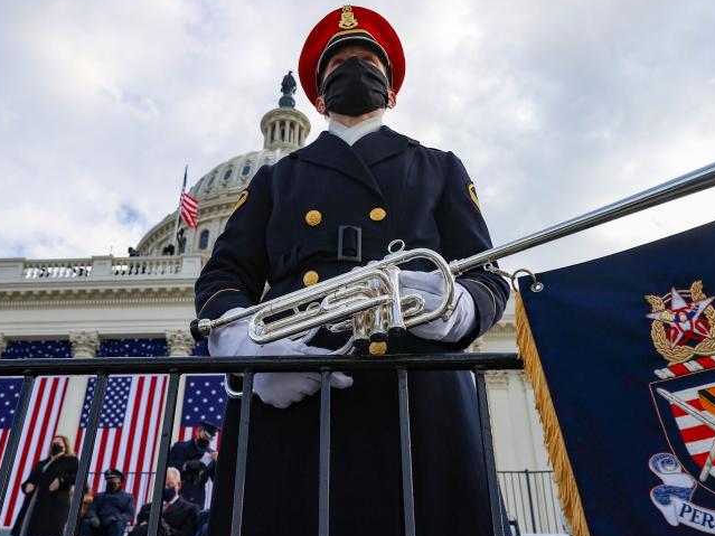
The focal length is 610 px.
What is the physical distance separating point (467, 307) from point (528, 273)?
9.7 inches

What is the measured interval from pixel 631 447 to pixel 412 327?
2.07 feet

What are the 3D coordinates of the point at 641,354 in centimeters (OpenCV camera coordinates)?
(76, 23, 162)

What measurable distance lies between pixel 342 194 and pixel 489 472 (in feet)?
3.29

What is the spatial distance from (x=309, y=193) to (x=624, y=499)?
52.1 inches

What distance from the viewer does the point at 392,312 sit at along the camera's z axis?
1.52 meters

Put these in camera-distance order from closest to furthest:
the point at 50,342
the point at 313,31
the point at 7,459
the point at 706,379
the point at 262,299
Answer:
the point at 706,379, the point at 7,459, the point at 262,299, the point at 313,31, the point at 50,342

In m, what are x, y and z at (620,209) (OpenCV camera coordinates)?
(0.71, -0.16, 1.66)

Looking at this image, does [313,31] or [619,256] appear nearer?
[619,256]

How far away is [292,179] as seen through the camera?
222 cm

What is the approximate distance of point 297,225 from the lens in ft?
6.74

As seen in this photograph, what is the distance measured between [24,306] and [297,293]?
23.6 m

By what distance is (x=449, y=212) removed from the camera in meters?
2.16

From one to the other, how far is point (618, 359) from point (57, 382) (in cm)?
1876

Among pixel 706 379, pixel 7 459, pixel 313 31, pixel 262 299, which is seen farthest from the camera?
pixel 313 31

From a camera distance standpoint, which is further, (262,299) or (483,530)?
(262,299)

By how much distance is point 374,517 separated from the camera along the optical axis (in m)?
1.55

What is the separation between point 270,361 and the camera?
1.67 meters

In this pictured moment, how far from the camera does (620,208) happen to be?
5.46 ft

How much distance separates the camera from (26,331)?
21.4 metres

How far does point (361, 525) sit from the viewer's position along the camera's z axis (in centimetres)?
155

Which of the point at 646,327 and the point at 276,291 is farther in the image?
the point at 276,291

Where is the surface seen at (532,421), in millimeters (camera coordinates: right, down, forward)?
(6262, 5515, 21703)
